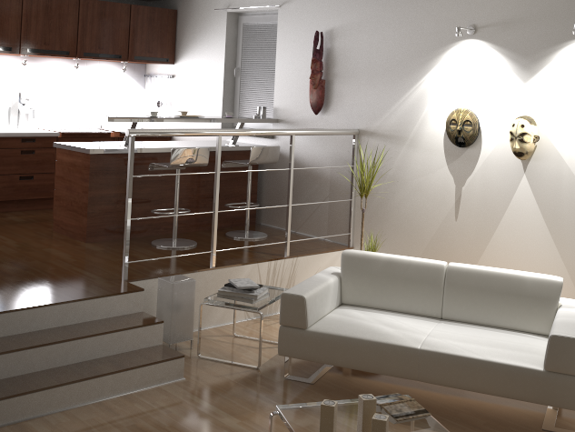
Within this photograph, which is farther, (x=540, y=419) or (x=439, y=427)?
(x=540, y=419)

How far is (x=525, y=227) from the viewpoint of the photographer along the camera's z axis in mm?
5895

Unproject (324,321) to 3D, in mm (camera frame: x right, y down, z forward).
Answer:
(235, 645, 5166)

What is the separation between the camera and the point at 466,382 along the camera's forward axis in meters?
4.68

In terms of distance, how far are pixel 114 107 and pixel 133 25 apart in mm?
1147

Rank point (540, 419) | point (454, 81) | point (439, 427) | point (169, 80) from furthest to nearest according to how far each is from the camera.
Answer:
point (169, 80)
point (454, 81)
point (540, 419)
point (439, 427)

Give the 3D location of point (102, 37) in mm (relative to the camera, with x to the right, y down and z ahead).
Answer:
(-2008, -1910, 8455)

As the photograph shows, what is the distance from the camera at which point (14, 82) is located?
337 inches

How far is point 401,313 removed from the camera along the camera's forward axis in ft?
17.7

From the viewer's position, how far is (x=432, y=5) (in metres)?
6.32

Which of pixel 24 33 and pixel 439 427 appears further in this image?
pixel 24 33

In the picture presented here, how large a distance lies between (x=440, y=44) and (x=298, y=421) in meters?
3.47

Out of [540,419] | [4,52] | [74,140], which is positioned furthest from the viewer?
[74,140]

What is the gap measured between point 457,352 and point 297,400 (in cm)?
99

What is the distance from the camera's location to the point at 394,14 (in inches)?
261

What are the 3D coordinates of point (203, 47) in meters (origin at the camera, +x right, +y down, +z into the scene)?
(-0.95, -1.86, 8.71)

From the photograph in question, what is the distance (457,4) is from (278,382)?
3169mm

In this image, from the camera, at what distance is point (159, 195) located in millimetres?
7277

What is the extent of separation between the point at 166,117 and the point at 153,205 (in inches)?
32.3

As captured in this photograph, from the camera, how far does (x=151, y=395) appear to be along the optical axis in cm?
494

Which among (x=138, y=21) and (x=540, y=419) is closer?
(x=540, y=419)

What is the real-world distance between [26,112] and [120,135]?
40.3 inches

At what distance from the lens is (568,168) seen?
5.59 meters
